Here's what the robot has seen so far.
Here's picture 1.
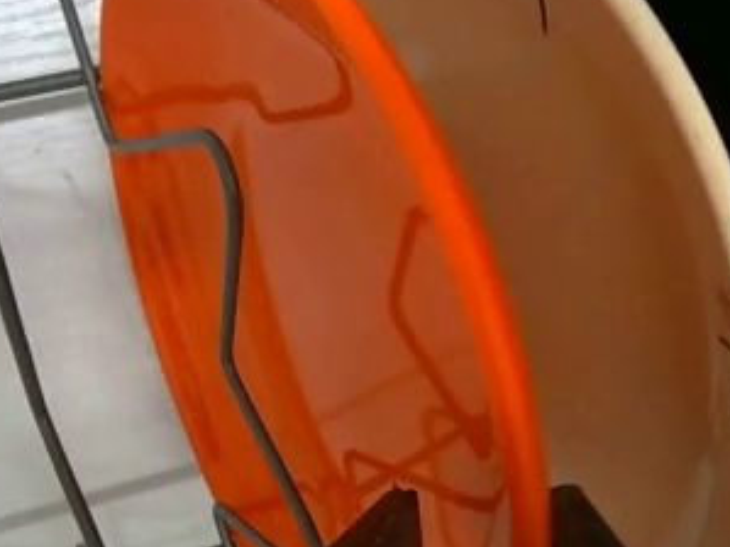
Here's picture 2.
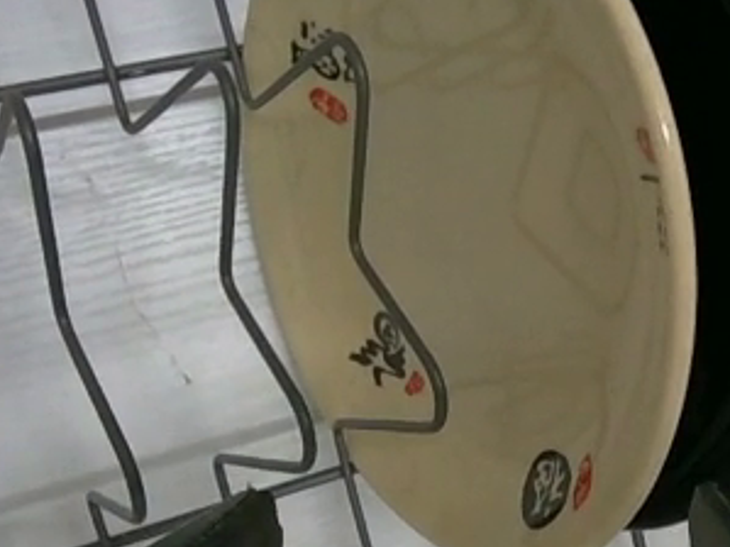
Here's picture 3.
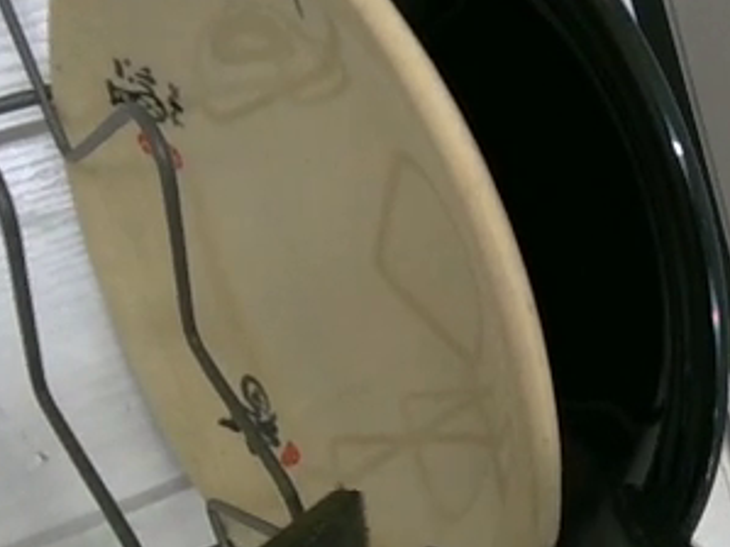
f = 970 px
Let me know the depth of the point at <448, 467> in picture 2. about 21.9 cm
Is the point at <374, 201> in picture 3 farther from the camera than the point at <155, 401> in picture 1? no
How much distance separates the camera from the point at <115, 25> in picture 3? about 19.1 cm
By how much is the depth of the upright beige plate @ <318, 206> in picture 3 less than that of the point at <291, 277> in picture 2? 10.0 cm
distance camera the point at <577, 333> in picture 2 about 17.9 cm
